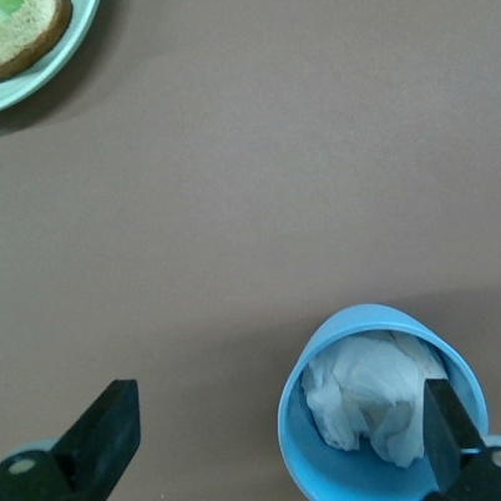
Q1. From the camera, how far is the blue cup? Roughly is fine.
A1. About 21 centimetres.

Q2. Is the blue cup left or right of the robot hand?
A2. Right.

Q3. How big a vertical shift, in the gripper's frame, aims the gripper at the blue cup? Roughly is fine.
A3. Down: 6 centimetres.

